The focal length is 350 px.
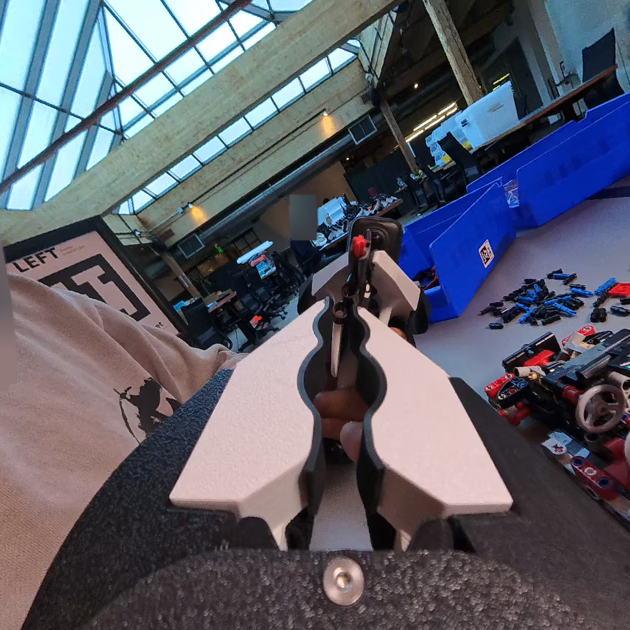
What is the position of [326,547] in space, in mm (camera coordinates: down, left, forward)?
(163, -9, 235)

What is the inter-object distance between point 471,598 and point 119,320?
0.400 metres

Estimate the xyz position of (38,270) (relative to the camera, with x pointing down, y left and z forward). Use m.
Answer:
(-0.075, 0.492, 0.689)

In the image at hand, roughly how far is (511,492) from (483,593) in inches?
0.86

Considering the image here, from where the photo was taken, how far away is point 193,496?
2.55 inches

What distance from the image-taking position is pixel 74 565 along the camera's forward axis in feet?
0.183

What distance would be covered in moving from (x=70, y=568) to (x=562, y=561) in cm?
7.7

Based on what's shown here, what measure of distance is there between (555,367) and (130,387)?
33.4cm

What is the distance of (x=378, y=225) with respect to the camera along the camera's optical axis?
0.290 m

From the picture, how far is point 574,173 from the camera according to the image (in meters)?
0.534

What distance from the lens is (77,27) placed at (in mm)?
5243

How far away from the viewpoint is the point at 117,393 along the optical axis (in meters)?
0.308

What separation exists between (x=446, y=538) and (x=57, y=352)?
334 mm

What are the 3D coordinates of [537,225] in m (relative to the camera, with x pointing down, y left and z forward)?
(-0.146, -0.374, 0.561)

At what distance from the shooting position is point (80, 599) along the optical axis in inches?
2.03

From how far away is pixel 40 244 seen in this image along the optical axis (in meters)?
0.705

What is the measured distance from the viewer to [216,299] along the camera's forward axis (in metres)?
5.025
